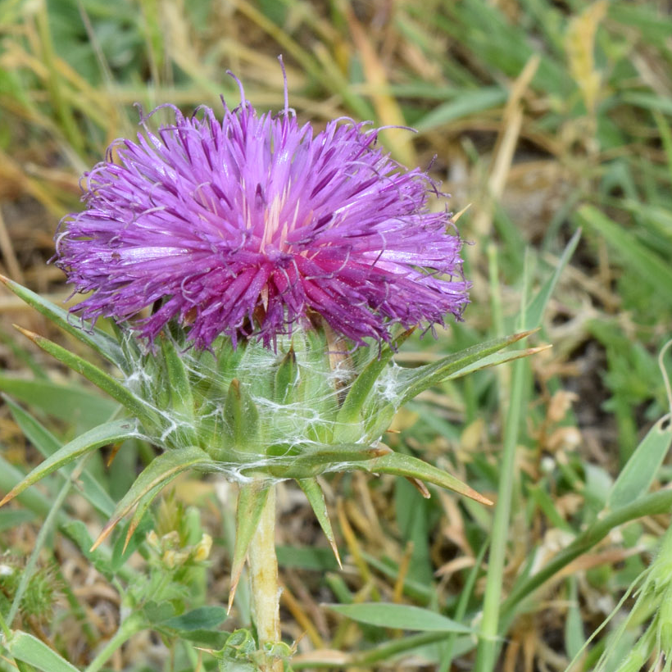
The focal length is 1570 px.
**Need the purple floret at (261,230)'s length. I need it in mm. A rough figure will do. Just the number.**
43

**Could you estimate how far the purple floret at (261,230) is from the camera in mm? A rough figure will do. Just the number.**
169

